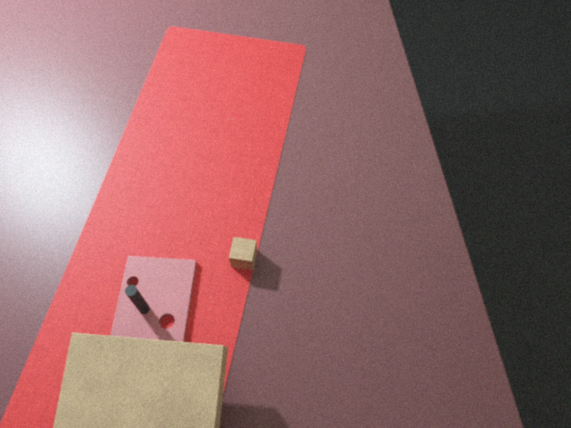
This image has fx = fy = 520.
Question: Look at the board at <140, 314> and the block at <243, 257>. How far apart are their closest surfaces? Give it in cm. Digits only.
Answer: 4

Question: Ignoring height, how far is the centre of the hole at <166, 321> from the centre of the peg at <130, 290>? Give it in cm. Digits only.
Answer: 3

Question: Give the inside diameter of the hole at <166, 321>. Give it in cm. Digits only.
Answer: 2

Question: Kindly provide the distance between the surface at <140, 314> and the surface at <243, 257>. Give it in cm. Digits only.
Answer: 14

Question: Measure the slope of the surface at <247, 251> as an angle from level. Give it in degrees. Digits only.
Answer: 0

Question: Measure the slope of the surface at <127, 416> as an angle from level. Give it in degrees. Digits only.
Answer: 11

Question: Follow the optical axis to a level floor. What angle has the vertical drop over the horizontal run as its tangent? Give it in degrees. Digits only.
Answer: 61

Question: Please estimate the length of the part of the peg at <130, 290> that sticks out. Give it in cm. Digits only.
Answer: 6

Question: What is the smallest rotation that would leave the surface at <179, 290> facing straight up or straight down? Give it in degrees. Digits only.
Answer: 0

